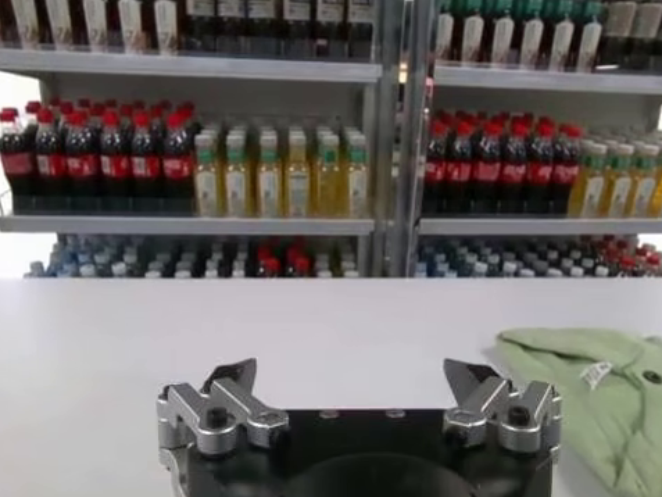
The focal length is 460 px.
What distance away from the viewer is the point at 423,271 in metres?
1.23

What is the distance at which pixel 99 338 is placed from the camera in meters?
0.45

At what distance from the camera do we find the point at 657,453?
1.114ft

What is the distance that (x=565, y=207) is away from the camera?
4.002 ft

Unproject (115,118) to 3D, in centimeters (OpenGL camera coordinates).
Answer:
(-49.9, 30.0, -105.4)

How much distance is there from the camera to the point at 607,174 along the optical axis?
1.20 m

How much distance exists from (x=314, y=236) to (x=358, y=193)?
0.990ft

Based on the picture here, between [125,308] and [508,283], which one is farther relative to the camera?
[508,283]

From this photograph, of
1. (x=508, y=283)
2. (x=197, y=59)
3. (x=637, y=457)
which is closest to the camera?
(x=637, y=457)

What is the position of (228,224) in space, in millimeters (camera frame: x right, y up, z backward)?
(-248, 58, -1099)

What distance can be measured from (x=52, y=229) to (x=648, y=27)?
1.51 metres

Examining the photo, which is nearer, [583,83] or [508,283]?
[508,283]

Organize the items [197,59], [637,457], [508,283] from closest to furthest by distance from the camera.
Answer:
[637,457] → [508,283] → [197,59]

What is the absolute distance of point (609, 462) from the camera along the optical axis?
1.086 feet

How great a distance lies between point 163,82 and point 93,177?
402 mm

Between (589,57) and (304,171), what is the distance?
2.456 feet

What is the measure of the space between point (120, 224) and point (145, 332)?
0.70 meters

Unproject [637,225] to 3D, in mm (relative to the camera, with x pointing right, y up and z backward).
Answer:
(812, 61, -1217)

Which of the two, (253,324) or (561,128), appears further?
(561,128)

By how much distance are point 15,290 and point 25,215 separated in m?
0.65

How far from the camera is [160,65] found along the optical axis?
1004mm

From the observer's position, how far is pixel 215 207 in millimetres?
1107

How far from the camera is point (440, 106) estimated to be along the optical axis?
141.3 centimetres
